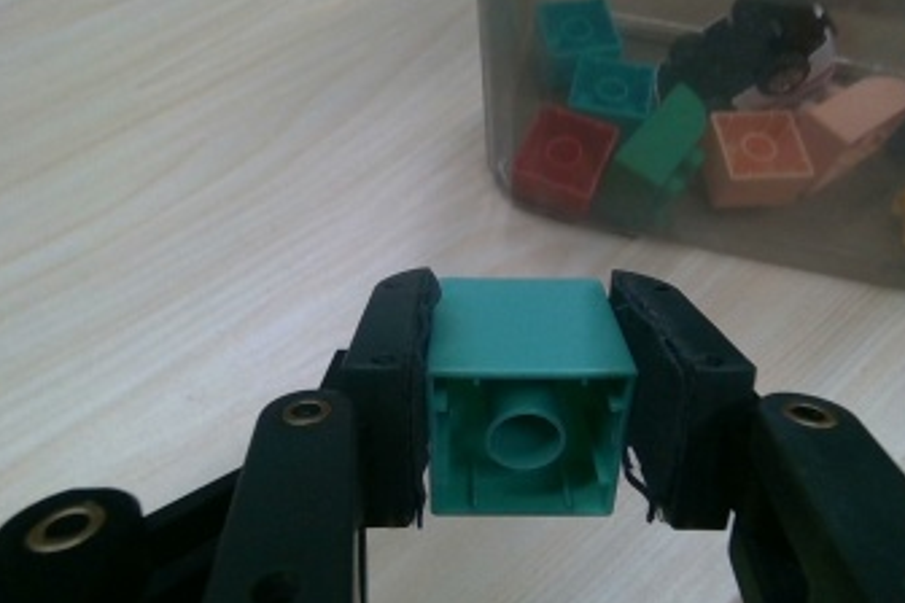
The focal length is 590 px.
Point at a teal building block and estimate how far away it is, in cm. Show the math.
Pixel: (577, 22)
Endpoints: (543, 47), (617, 37)
Span in pixels = sqrt((617 - 543)^2 + (47 - 37)^2) = 75 px
Actual span: about 2.0 cm
Distance = focal length * actual span / span in pixels = 590 * 2.0 / 75 = 15.7 cm
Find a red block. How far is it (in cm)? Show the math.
Pixel: (569, 144)
Endpoints: (523, 145), (598, 175)
Span in pixels = sqrt((598 - 523)^2 + (175 - 145)^2) = 81 px
Actual span: about 2.8 cm
Distance = focal length * actual span / span in pixels = 590 * 2.8 / 81 = 20.4 cm
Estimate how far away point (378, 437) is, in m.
0.072
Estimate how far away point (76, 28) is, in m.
0.285
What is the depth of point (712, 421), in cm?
7.1
